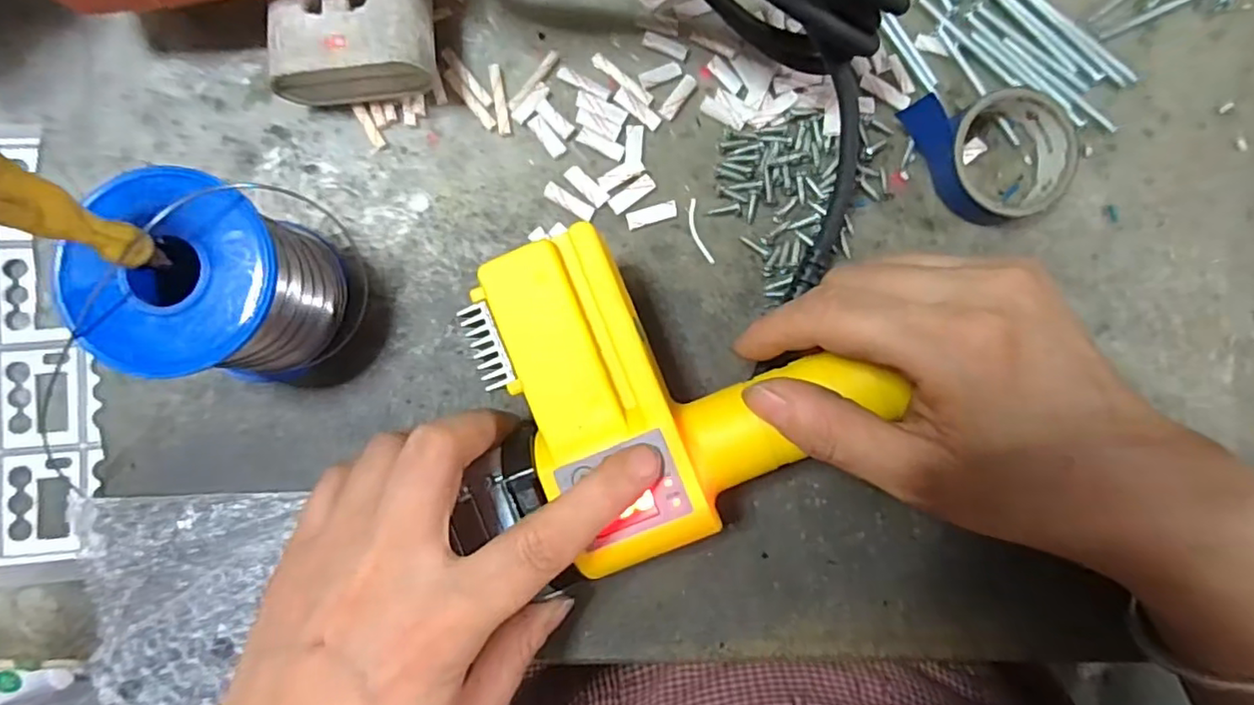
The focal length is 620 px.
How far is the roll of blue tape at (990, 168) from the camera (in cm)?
25.9
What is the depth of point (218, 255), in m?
0.193
